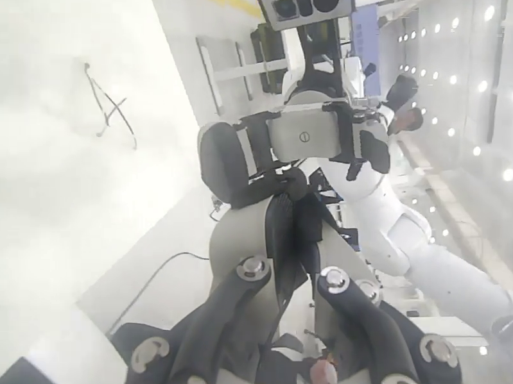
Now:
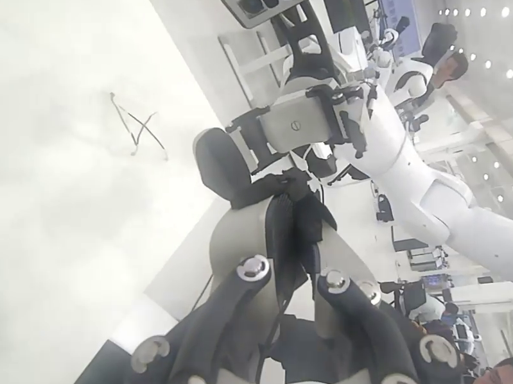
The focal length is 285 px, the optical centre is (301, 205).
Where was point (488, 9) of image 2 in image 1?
[440, 74]
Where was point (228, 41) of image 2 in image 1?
[205, 44]
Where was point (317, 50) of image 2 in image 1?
[329, 69]
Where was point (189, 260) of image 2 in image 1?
[124, 263]
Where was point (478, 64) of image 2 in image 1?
[427, 119]
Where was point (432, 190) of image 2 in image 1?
[399, 223]
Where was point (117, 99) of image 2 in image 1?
[91, 72]
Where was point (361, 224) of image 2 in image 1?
hidden
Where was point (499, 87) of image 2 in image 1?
[442, 142]
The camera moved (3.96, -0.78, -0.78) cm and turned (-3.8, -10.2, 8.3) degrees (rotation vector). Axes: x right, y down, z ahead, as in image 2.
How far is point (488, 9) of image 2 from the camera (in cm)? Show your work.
In image 1: (440, 74)
Lens distortion: small
Corrected for the turn = (440, 74) rotated by (3.8, 10.2, -8.3) degrees = (490, 8)
Parallax in x = 490 - 488 = 2 px, too small to triangulate
Estimated depth: about 553.1 cm
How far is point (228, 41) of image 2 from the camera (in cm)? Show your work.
In image 1: (205, 44)
Lens distortion: small
Corrected for the turn = (205, 44) rotated by (3.8, 10.2, -8.3) degrees = (233, 39)
Parallax in x = 233 - 228 = 5 px, too small to triangulate
Estimated depth: about 195.8 cm
